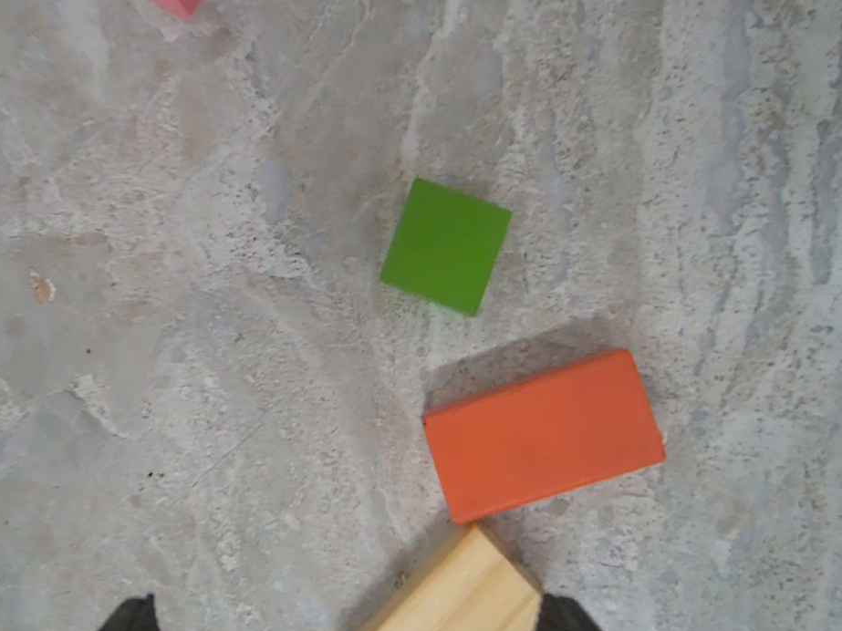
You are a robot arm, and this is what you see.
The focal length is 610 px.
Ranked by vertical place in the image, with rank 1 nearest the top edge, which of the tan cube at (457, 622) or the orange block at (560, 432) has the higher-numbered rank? The tan cube
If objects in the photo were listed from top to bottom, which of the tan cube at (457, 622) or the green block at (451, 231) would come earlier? The green block
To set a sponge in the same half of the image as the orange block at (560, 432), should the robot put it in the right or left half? Right
